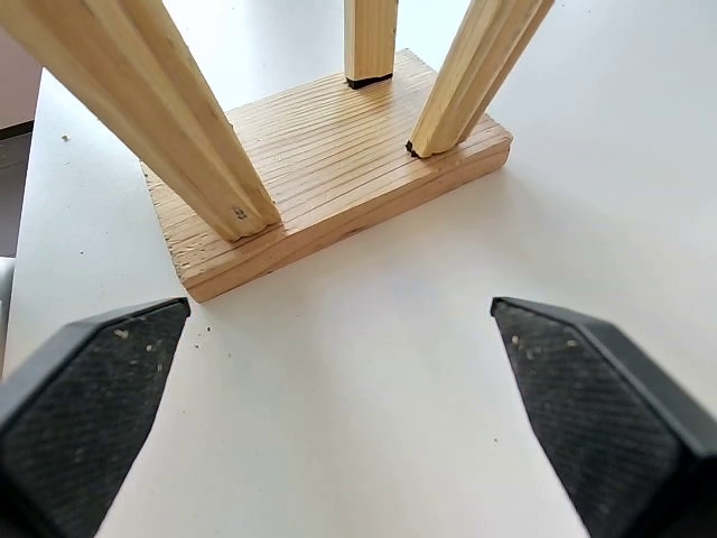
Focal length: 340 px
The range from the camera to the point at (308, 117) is 24.4 cm.
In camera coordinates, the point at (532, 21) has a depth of 14.3 cm.
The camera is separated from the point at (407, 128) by 23.2 cm.
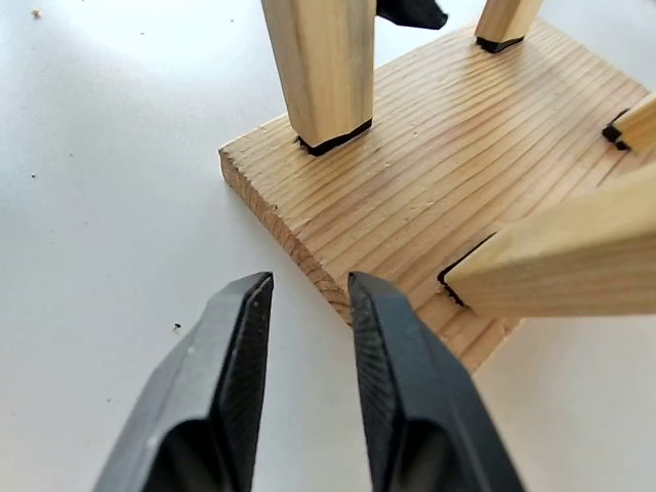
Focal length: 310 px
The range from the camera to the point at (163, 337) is 12.2 cm.
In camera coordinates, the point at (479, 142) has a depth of 16.1 cm.
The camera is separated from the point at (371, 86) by 14.1 cm.
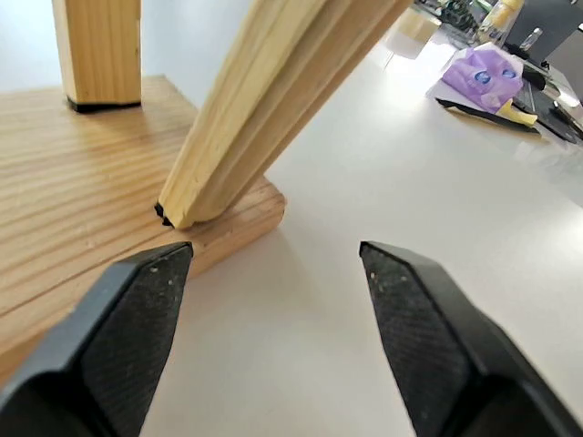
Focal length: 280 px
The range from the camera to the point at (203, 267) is 14.1 cm.
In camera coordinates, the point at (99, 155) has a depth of 14.0 cm.
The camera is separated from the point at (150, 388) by 7.3 cm.
